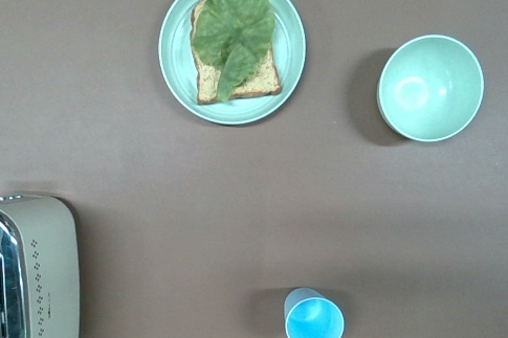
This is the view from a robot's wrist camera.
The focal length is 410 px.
Which way the green bowl near [432, 81] moves to reach the toaster, left or right in the image: left.
Which way the toaster moves to reach the light-blue cup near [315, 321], left or right in the image: right.
In this shot, the vertical image direction of the green bowl near [432, 81] with respect to the toaster is up.
Sliding the green bowl near [432, 81] over to the light-blue cup would move it in the image in this vertical direction: down.
